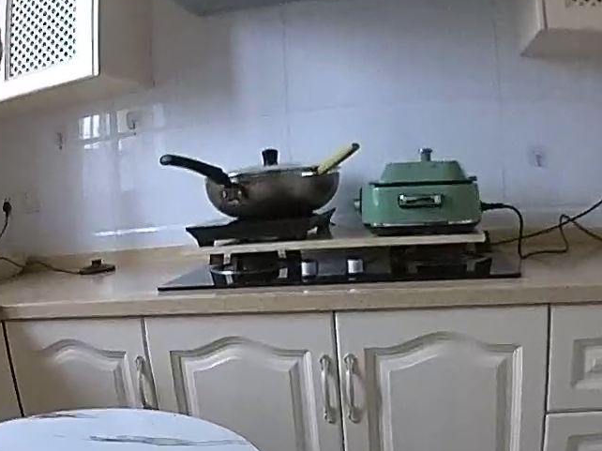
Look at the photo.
**Question:** Report the depth value at the green appliance. [centimeters]
**Answer:** 110.8 centimetres.

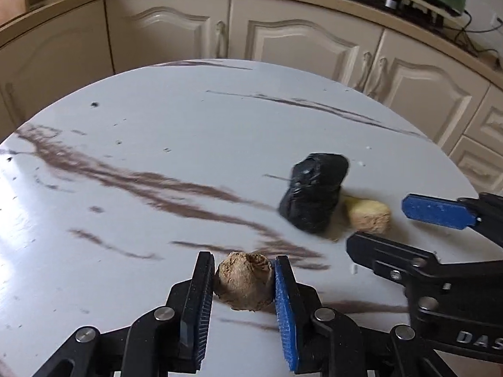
**Question:** Report the depth value at the black snack wrapper. [centimeters]
**Answer:** 18.8 centimetres.

